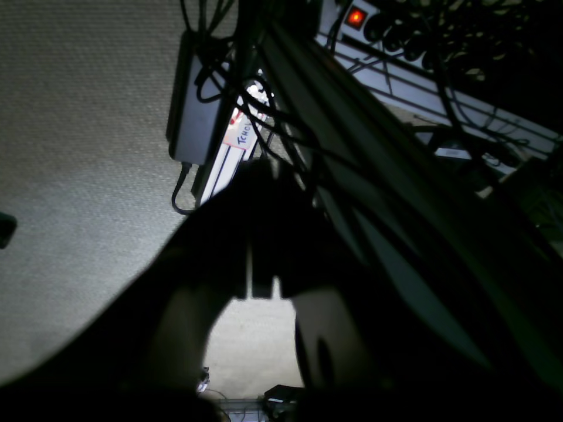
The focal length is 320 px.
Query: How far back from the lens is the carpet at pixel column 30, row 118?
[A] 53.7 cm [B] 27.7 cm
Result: A
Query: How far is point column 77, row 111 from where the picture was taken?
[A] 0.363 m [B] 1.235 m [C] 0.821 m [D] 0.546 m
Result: D
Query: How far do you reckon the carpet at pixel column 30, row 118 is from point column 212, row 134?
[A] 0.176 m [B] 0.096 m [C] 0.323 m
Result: C
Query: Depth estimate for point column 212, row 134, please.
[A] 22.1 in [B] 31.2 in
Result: A
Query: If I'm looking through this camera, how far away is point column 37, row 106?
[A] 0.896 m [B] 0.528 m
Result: B
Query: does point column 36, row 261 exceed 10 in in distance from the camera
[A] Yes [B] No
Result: A
